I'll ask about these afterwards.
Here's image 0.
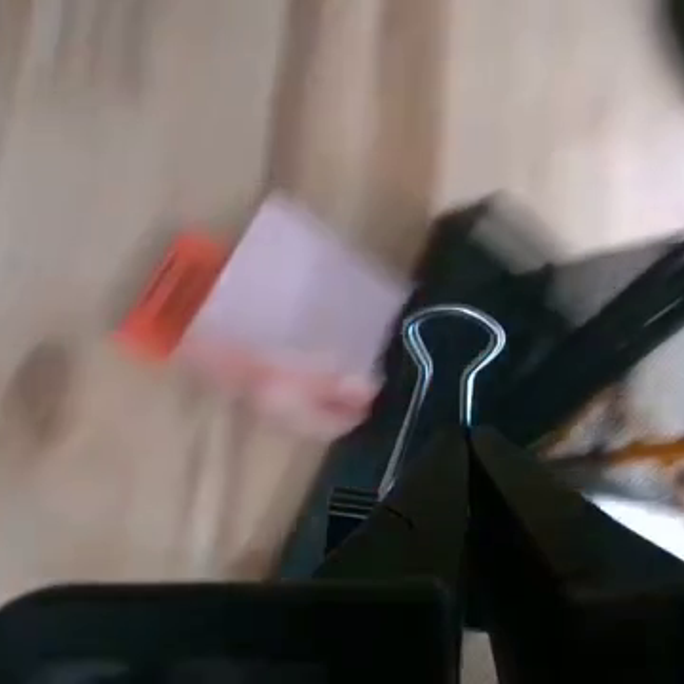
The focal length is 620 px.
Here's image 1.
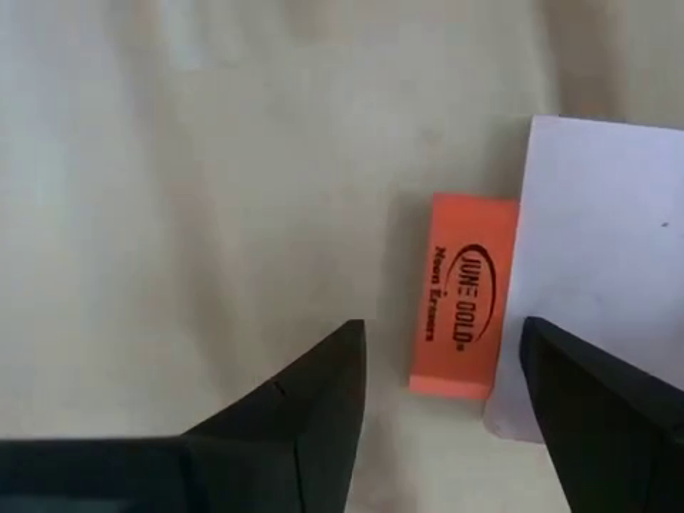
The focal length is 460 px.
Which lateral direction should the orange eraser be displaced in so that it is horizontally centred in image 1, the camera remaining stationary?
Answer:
left
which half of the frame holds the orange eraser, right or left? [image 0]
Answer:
left
